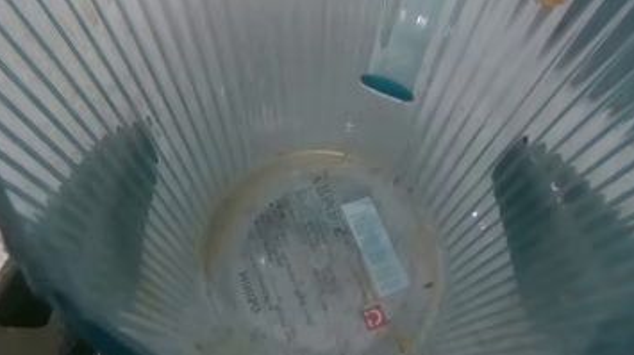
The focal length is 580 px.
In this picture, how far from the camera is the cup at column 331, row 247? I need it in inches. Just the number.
6.2
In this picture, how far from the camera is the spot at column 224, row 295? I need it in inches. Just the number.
5.8
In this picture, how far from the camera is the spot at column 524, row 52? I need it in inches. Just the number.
4.8
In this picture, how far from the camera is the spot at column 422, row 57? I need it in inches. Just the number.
5.5
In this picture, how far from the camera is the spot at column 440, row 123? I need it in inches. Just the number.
5.7
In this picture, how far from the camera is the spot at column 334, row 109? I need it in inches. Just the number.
6.1
